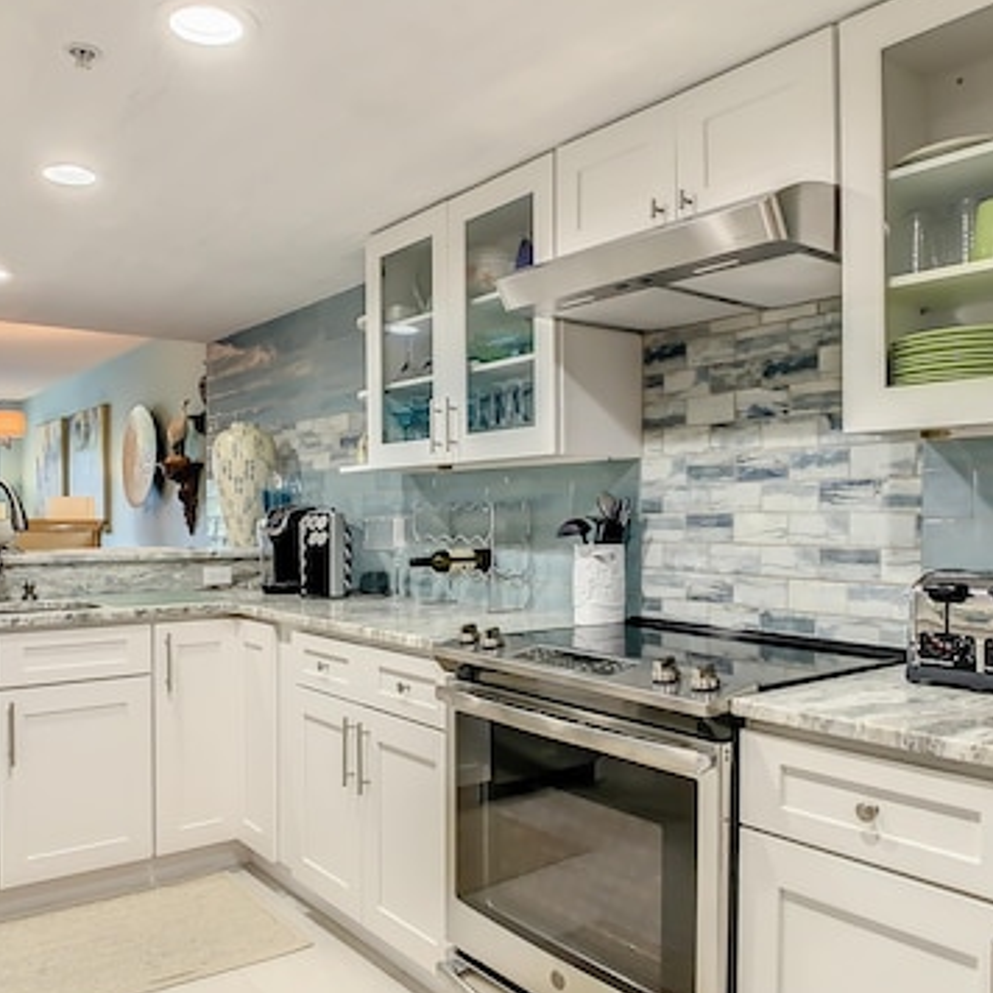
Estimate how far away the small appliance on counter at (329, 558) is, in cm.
364.1
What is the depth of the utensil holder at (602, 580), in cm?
257.4
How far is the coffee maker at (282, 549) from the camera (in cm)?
380.3
